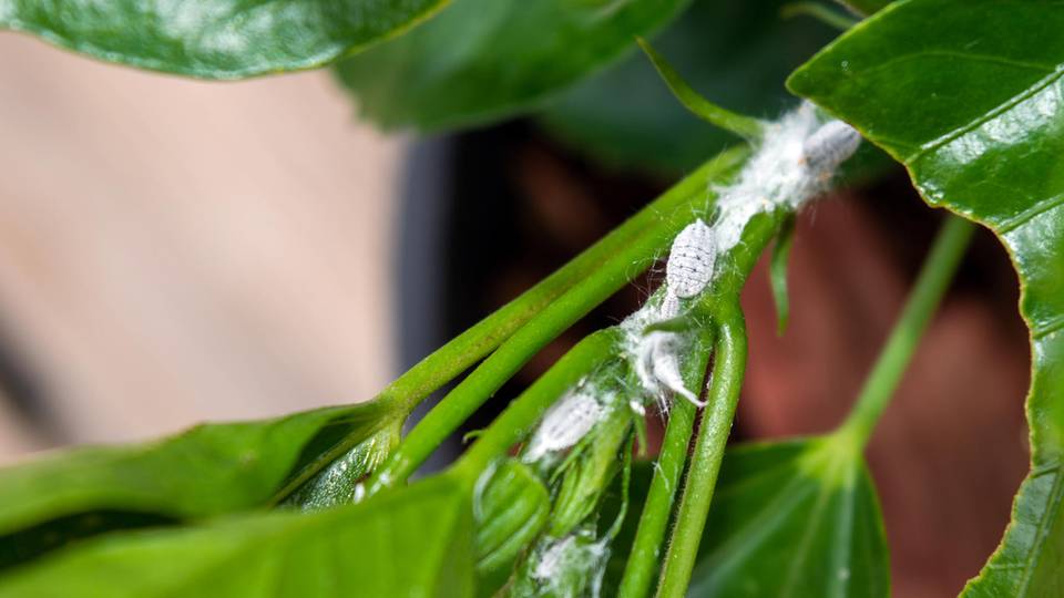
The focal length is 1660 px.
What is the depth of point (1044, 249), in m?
0.069
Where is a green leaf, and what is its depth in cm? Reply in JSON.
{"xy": [701, 101], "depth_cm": 7.4}
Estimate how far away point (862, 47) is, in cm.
6.8
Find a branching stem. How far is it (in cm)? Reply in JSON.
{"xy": [909, 328], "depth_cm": 9.7}
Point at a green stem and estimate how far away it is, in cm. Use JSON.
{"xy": [562, 313], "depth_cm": 6.8}
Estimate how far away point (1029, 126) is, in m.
0.070
